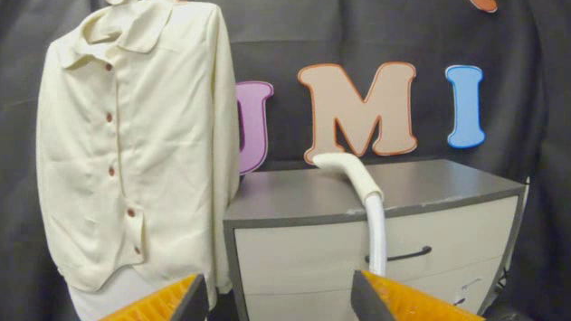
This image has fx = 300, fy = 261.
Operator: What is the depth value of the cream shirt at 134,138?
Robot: approx. 432 millimeters
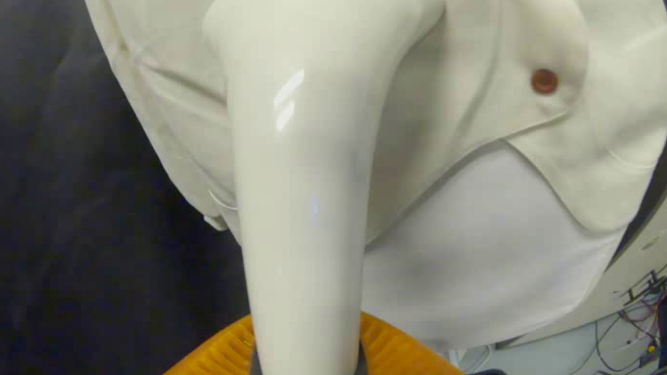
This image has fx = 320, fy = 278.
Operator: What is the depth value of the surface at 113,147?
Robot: approx. 282 millimeters
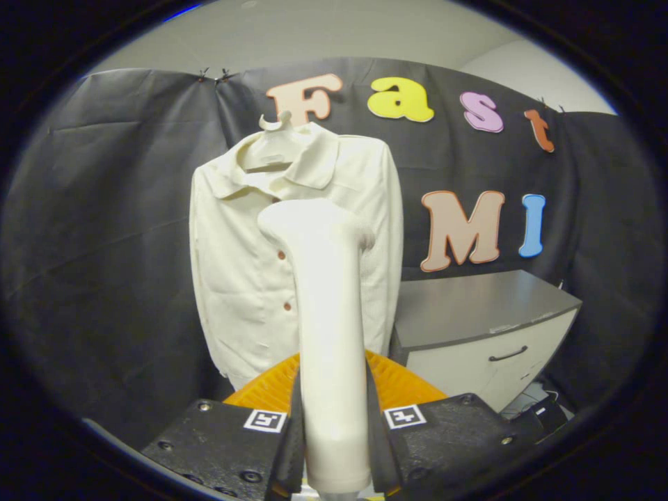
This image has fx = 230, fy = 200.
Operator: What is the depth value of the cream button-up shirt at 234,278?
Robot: approx. 392 millimeters
